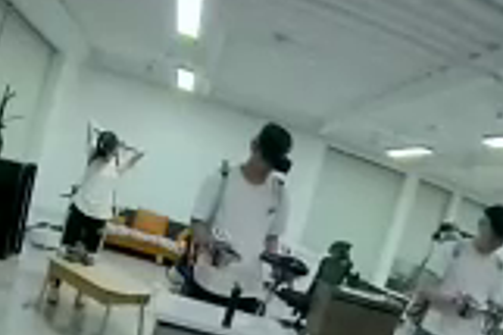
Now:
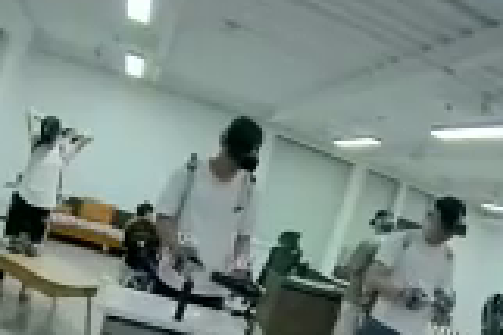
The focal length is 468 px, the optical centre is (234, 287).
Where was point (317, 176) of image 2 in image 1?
[370, 187]
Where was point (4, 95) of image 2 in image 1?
[61, 110]
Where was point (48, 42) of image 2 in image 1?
[102, 58]
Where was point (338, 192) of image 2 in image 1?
[391, 203]
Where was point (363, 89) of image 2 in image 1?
[413, 98]
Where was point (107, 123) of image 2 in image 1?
[161, 137]
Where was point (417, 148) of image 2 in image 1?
[468, 158]
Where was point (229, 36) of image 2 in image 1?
[278, 48]
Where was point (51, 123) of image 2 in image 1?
[107, 137]
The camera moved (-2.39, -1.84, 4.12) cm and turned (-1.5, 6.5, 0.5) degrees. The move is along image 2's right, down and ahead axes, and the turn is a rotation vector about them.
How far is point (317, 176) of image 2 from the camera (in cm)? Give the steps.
Match in image 1: (370, 187)
Lens distortion: small
Corrected for the turn = (370, 187) rotated by (1.5, -6.5, -0.5) degrees = (314, 176)
Disparity in x = 314 - 317 = -3 px, too small to triangulate
Depth ≈ 495.7 cm
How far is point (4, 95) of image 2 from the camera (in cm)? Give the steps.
Match in image 1: (61, 110)
Lens distortion: too large to triangulate
Depth ≈ 472.9 cm
